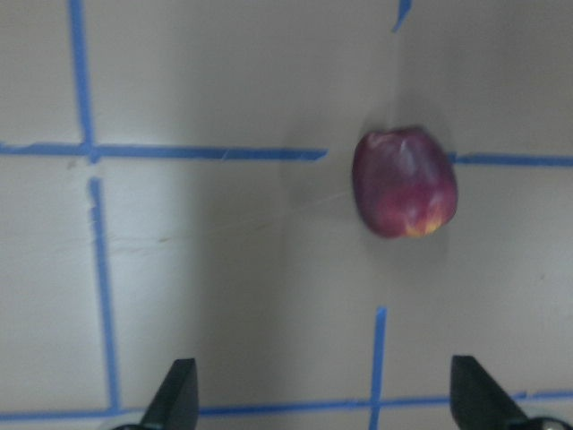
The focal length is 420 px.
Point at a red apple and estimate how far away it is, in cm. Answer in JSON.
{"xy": [403, 172], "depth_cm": 29.1}
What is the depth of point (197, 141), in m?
0.33
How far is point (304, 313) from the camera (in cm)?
37.1
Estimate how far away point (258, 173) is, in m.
0.34
